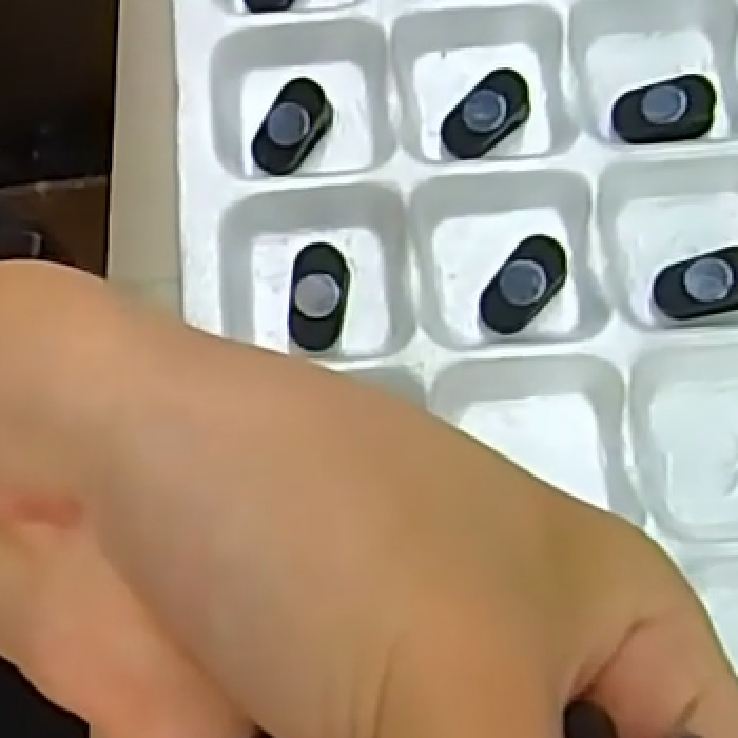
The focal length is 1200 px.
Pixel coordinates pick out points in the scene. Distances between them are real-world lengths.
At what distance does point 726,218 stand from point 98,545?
190 millimetres

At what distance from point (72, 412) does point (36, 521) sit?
0.58 inches

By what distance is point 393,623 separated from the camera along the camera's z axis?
0.123 metres

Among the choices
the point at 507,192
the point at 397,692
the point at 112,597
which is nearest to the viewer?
the point at 397,692

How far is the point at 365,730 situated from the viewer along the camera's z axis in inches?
4.82

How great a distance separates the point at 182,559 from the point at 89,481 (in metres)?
0.018

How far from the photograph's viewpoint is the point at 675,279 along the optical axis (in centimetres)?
26.6

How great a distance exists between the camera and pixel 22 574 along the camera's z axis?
0.481 feet

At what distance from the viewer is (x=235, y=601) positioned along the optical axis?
126 mm

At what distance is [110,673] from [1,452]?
3.0cm

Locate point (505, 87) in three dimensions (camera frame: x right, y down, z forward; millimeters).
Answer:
(31, -65, 277)

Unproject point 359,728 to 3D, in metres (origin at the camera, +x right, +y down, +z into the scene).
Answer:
(-0.001, 0.036, 0.123)

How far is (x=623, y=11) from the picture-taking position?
0.951 feet

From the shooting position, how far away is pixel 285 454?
5.17 inches

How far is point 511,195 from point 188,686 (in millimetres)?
162

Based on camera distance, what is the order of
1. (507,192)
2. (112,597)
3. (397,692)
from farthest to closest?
(507,192)
(112,597)
(397,692)

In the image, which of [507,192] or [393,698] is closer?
[393,698]

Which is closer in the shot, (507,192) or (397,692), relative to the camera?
(397,692)

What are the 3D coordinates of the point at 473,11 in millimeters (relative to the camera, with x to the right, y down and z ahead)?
(25, -86, 286)

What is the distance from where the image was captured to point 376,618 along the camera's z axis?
123 mm

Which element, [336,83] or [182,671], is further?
[336,83]

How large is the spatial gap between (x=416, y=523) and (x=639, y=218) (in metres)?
0.169

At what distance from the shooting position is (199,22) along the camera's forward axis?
0.279m
